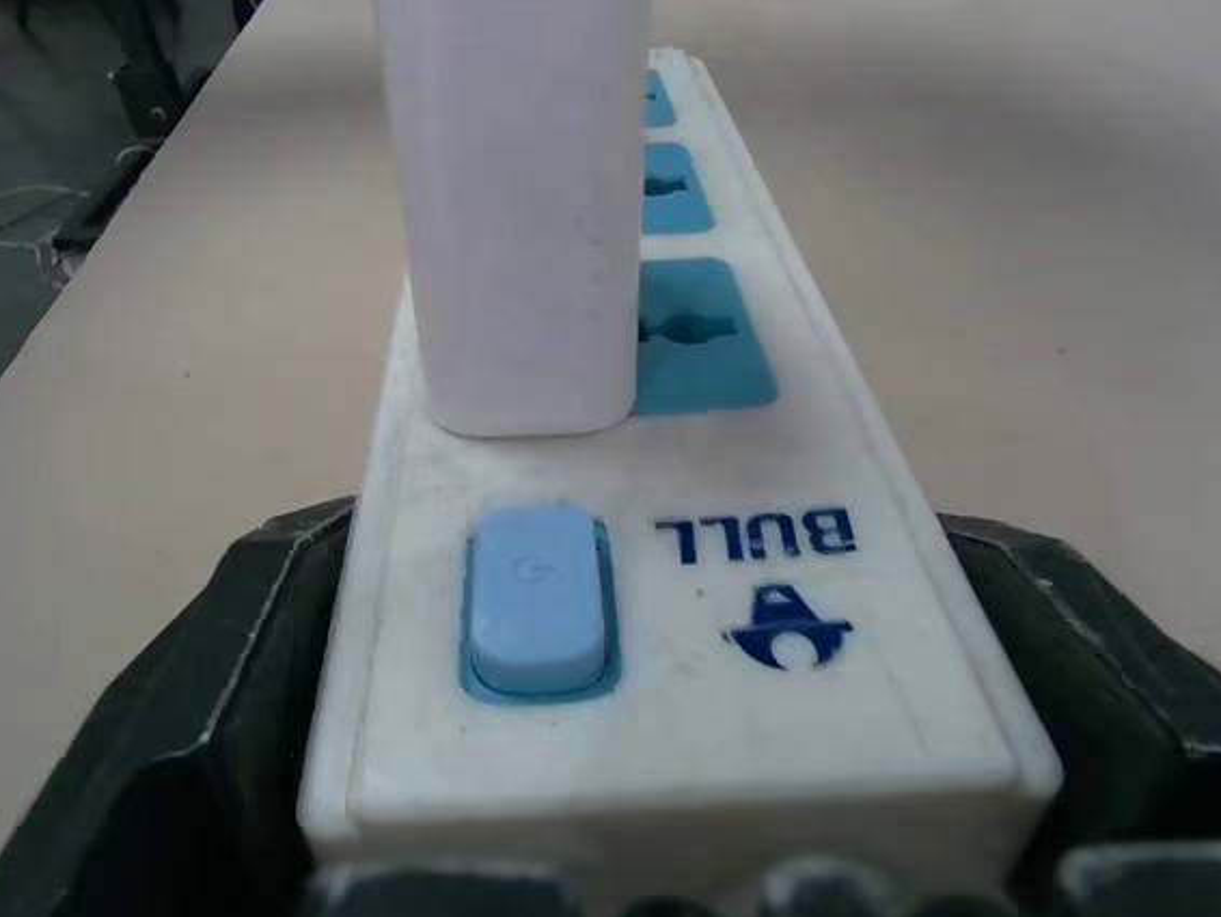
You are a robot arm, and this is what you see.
**Roughly how long would you say the blue switch is?**
about 1.7 cm

**Determine the physical width of the blue switch.**
about 1.1 cm

**Please report the distance between the lens and the blue switch.**
about 6.8 cm

